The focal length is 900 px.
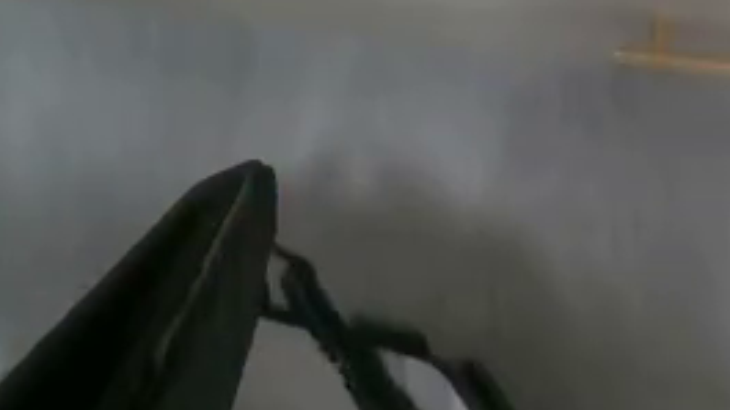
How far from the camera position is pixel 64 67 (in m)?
0.976

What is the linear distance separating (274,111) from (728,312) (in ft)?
1.485

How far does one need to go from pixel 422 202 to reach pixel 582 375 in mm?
206

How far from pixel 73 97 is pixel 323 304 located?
0.356m

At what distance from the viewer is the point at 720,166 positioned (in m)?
0.683

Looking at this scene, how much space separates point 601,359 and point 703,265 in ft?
0.369

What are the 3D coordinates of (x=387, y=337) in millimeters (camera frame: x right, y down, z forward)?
(23, 115, 787)

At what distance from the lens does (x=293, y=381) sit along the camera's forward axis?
2.666 feet

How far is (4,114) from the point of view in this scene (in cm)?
99.8

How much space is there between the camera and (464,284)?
76.4 cm

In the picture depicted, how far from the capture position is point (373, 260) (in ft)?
2.639

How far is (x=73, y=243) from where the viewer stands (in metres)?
0.940

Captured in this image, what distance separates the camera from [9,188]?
98.0cm

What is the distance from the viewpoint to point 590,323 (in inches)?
28.02

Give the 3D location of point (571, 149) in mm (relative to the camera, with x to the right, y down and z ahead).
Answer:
(176, -46, 740)

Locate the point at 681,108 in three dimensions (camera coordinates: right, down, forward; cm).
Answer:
(26.0, -7.9, 70.2)

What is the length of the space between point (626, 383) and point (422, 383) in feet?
0.569

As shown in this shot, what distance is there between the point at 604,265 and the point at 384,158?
22.4cm
